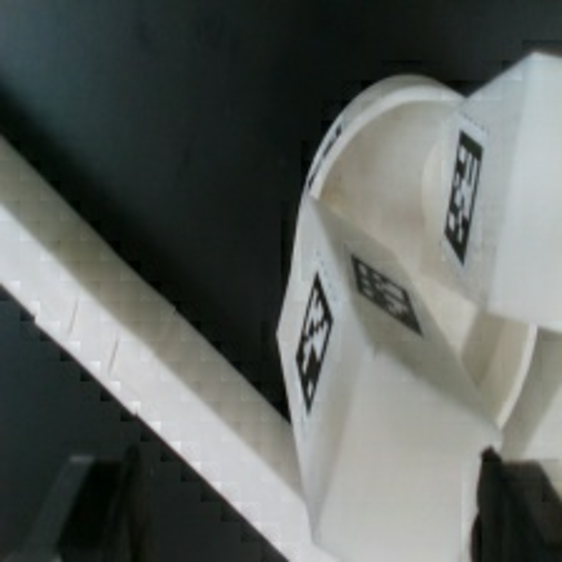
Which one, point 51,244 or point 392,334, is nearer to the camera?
point 392,334

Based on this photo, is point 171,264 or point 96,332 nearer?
point 96,332

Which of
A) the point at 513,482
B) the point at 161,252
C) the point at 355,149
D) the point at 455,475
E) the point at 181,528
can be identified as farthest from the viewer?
the point at 181,528

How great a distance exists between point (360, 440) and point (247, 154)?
0.114 m

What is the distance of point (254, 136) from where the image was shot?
187 millimetres

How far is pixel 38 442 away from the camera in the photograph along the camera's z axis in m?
0.230

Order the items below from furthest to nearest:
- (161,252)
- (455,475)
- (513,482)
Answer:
(161,252)
(455,475)
(513,482)

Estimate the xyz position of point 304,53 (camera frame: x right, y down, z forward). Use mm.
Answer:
(9, -56, 178)

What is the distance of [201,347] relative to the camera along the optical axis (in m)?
0.203

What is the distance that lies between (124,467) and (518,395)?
0.164m

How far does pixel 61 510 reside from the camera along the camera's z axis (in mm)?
69

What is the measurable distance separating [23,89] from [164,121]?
0.069 metres

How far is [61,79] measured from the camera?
0.189 m

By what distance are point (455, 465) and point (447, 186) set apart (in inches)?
2.41

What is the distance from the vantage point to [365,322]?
0.098 meters

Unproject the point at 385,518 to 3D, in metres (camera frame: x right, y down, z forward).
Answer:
(0.025, 0.034, 0.099)

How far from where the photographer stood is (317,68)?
0.587 ft

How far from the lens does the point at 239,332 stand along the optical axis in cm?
20.7

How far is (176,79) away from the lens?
185 millimetres

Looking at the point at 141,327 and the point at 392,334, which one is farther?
the point at 141,327

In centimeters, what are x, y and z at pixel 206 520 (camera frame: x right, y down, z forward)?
(-4.5, 8.0, 23.1)

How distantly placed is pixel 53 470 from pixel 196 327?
10.4 centimetres

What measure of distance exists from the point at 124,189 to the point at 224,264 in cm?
5.3
